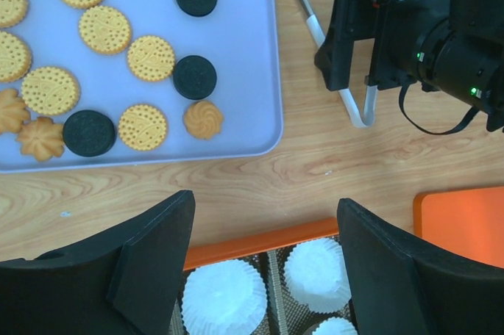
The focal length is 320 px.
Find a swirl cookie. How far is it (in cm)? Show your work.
Position in the image: (202, 114)
Edges: (189, 107), (216, 134)
Size in the image = sqrt((216 - 189)^2 + (134 - 107)^2) = 38 px
True size ≈ 4.1 cm
Distance from the camera = focal length * true size / size in the image = 320 * 4.1 / 38 = 34.5 cm
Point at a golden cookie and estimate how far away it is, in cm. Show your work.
Position in the image: (51, 90)
Edges: (50, 67), (50, 114)
Size in the image = 114 - 67 = 47 px
True size ≈ 4.6 cm
Distance from the camera = focal length * true size / size in the image = 320 * 4.6 / 47 = 31.3 cm
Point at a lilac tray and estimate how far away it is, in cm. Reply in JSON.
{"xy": [231, 37], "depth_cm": 36.0}
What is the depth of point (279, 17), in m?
0.378
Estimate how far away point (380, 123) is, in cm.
41.3
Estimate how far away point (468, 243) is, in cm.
44.9
